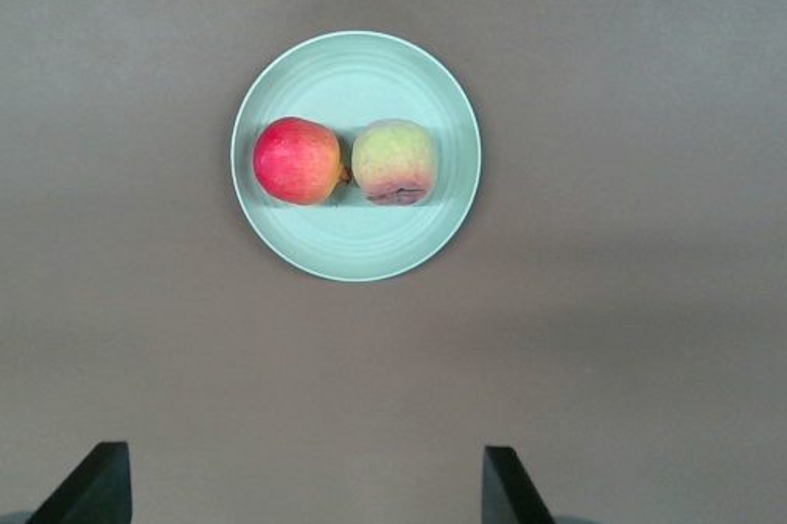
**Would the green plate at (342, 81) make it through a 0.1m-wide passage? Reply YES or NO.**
NO

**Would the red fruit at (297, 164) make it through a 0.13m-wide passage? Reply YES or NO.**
YES

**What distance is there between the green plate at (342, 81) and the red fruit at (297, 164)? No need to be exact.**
Just about 0.11m.

